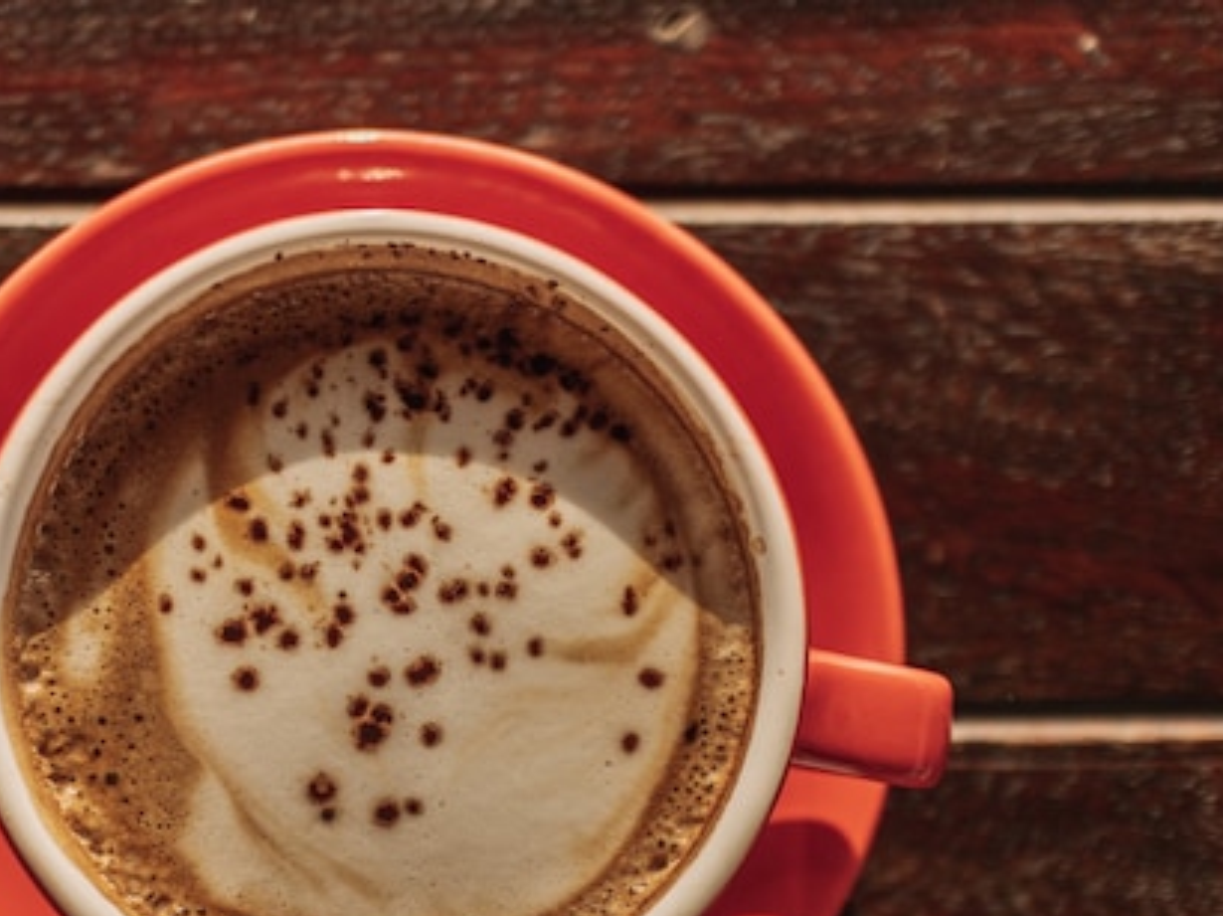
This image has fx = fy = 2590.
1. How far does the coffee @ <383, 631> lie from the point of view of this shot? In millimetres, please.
About 339 mm.
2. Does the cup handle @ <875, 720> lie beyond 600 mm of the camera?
Nope.
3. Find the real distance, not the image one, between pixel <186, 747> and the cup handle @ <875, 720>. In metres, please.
About 0.089 m.
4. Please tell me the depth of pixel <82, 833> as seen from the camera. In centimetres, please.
About 34.2 cm.
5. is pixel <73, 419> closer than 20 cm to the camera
Nope.
